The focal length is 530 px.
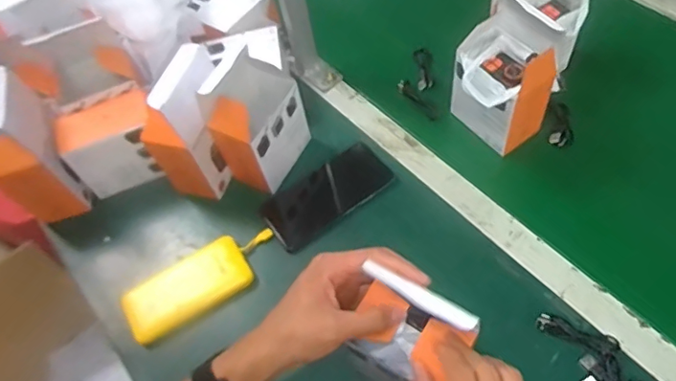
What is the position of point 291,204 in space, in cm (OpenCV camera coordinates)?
(-6.1, 1.8, 69.9)

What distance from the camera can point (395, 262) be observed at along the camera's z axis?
1.417 feet

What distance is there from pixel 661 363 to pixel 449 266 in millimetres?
217

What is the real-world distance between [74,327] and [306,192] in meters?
0.73

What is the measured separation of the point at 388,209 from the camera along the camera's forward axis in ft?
2.06

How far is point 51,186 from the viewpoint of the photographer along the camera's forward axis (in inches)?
24.02

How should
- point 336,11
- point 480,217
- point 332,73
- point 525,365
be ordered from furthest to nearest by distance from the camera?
point 336,11, point 332,73, point 480,217, point 525,365

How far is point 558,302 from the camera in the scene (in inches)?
21.54

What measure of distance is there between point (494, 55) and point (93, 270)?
52.8cm

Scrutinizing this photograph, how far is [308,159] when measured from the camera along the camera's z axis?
0.69 meters

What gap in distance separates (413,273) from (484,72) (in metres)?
0.27

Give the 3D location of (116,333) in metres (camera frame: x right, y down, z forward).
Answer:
(-0.234, 0.151, 0.560)

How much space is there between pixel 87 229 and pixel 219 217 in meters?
0.17

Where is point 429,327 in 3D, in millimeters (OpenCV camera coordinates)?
(76, 114, 439)

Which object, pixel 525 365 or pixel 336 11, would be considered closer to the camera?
pixel 525 365

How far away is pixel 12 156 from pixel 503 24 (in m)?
0.55

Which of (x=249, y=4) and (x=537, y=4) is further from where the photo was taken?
(x=249, y=4)

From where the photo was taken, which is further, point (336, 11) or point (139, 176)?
point (336, 11)

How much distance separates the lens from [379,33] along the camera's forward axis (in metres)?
0.79

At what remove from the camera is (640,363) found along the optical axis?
505 millimetres

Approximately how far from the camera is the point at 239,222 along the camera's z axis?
2.108 feet

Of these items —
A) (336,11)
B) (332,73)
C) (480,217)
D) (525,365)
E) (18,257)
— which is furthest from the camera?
(18,257)

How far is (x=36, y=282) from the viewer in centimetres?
106.6
